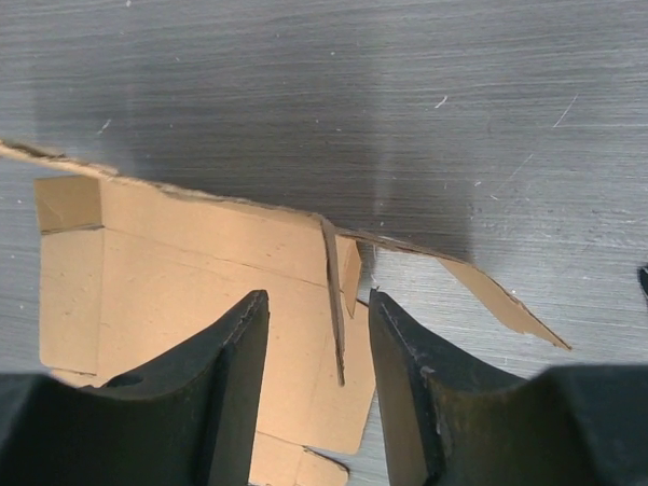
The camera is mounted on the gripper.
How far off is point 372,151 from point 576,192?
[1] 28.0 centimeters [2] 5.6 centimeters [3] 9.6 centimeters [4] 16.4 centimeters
[4] 16.4 centimeters
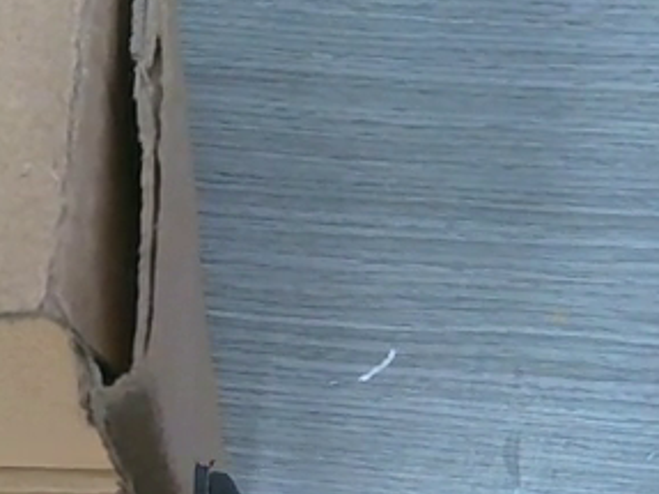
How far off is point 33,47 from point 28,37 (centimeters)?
0.1 centimeters
